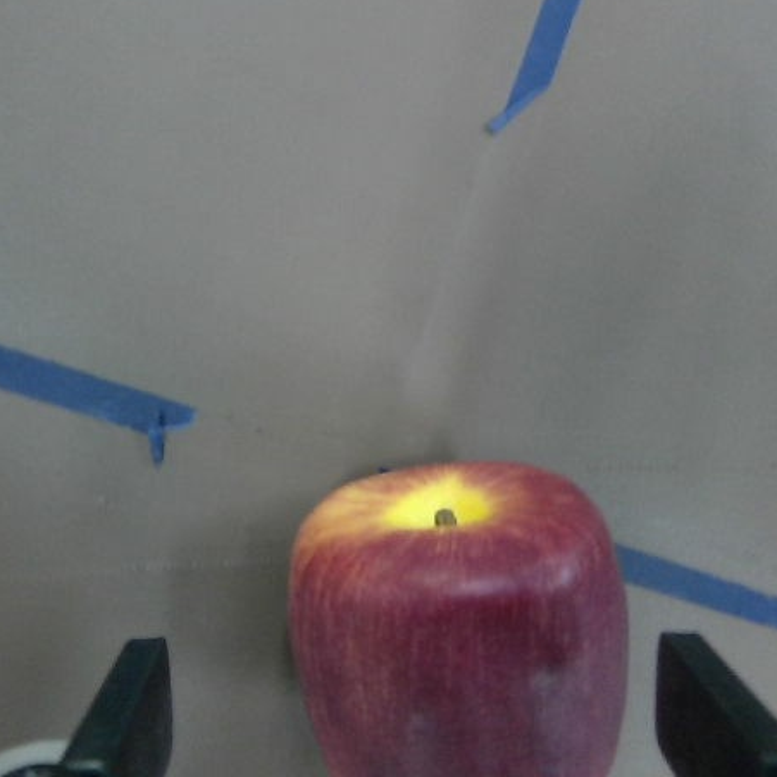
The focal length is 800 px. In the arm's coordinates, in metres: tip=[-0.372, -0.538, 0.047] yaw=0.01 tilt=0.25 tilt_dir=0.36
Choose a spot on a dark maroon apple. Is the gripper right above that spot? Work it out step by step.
Dark maroon apple: at (457, 612)
Going straight down, the gripper lands at: (407, 653)
Gap right in the image ≈ 0.006 m
Gap up in the image ≈ 0.011 m
Image right, in the arm's axes = (cos(yaw), sin(yaw)) = (cos(0.01), sin(0.01)) = (1.000, 0.010)
Image up, in the arm's axes = (-sin(yaw), cos(yaw)) = (-0.010, 1.000)
Move = gap right × image right + gap up × image up = 0.006 × (1.000, 0.010) + 0.011 × (-0.010, 1.000) = (0.006, 0.011) m
Goal = tip + move = (-0.372, -0.538) + (0.006, 0.011) = (-0.366, -0.527) m
Distance to move = √(0.006² + 0.011²) = 0.013 m
Lined up (within 0.02 m)? 0.013 < 0.02, so yes
